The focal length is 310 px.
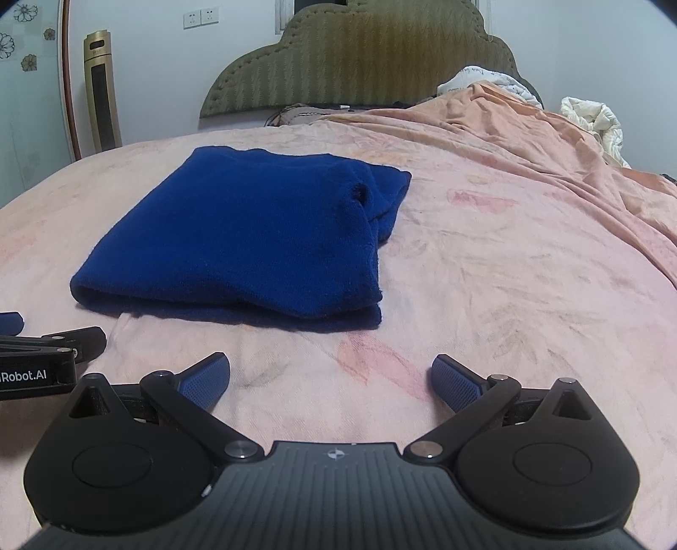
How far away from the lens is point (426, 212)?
0.28 meters

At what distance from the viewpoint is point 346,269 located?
0.543ft

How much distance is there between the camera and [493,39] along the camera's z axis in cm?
125.6

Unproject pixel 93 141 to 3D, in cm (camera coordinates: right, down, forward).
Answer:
(-105.5, -62.0, 97.6)

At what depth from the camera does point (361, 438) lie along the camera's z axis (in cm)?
11.5

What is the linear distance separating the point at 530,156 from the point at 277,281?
1.587ft

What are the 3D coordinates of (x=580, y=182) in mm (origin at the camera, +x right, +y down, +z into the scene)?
(356, -145, 338)

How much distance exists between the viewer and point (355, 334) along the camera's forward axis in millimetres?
162

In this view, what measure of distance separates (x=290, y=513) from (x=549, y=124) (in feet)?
2.61

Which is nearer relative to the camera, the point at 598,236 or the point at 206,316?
the point at 206,316

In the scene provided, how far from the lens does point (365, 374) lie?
14.2 centimetres

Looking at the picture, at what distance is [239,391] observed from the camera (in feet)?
0.44

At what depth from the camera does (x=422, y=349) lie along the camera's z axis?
153 mm

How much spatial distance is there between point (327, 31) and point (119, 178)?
1278 mm

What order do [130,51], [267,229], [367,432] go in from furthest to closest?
[130,51]
[267,229]
[367,432]

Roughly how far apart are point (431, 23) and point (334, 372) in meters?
1.80

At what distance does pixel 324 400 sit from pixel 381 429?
2.8cm

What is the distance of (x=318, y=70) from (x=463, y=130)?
40.14 inches

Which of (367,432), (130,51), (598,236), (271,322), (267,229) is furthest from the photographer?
(130,51)

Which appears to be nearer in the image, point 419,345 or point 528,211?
point 419,345

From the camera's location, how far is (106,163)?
1.754 ft

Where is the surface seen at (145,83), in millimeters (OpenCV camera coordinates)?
(-911, -959, 1088)

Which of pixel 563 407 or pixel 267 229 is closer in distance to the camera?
pixel 563 407
